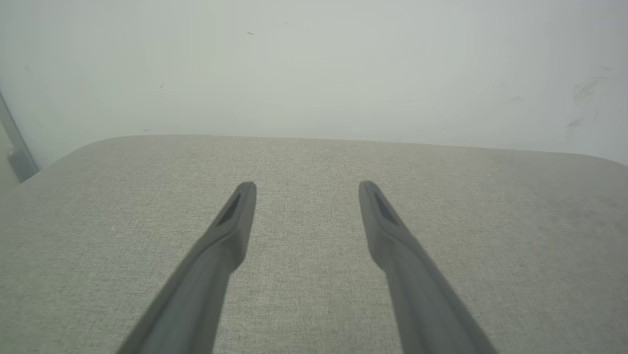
Operator: closer one? pixel x=559, y=211 / the grey metal strip @ x=23, y=164
Answer in a sentence.
Robot: Between pixel x=559, y=211 and the grey metal strip @ x=23, y=164, the one more in the foreground is pixel x=559, y=211.
Operator: Checking: how far is pixel x=337, y=167 from my camera right now? Answer in a sentence.
Robot: The z-distance from the camera to pixel x=337, y=167 is 38.4 cm.
Operator: Please tell me the depth of pixel x=312, y=81 as seen from the camera. Answer in a sentence.
Robot: From where the picture was taken, pixel x=312, y=81 is about 59.3 cm away.
Operator: Is it more than 10 cm from the camera to pixel x=231, y=350?
Robot: yes
Operator: In terms of distance to the camera, which is greater: pixel x=70, y=315 or pixel x=586, y=264? Answer in a sentence.
Robot: Depth comparison of pixel x=70, y=315 and pixel x=586, y=264: the farther is pixel x=586, y=264.
Operator: What distance separates pixel x=370, y=15 from the camera? Answer in a sentence.
Robot: In camera coordinates, pixel x=370, y=15 has a depth of 52.7 cm.
